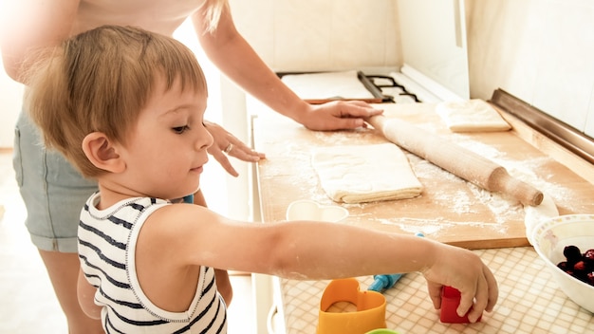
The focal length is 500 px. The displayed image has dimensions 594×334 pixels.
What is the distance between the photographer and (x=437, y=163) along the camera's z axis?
3.74 feet

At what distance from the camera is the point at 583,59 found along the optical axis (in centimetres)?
118

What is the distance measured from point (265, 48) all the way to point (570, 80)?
1.10m

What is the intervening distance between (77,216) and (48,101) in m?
0.34

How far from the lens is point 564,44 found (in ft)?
4.08

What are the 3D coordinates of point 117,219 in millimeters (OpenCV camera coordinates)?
(-233, 68, 651)

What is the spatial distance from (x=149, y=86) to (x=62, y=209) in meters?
0.44

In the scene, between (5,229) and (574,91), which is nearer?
(574,91)

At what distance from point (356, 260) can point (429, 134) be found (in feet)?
2.32

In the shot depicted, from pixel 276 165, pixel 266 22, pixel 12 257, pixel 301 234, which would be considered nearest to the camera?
pixel 301 234

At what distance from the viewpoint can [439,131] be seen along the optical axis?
53.7 inches

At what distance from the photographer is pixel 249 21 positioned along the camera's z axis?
189cm

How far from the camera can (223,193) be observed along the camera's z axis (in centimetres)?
221

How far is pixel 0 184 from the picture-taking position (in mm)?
2984

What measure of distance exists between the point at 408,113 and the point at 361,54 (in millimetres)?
604

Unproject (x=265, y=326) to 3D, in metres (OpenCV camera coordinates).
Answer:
(-0.09, 0.47, 1.47)

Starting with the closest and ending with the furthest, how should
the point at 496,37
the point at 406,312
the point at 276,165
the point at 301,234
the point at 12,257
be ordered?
the point at 301,234 → the point at 406,312 → the point at 276,165 → the point at 496,37 → the point at 12,257

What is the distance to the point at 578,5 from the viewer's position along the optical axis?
119 centimetres

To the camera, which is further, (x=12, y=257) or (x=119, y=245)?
(x=12, y=257)

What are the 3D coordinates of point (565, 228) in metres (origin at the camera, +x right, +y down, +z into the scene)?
(0.43, 0.10, 0.80)

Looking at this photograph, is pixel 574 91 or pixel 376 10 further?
pixel 376 10

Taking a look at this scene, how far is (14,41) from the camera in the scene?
0.73m

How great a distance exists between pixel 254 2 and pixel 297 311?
1.43 metres
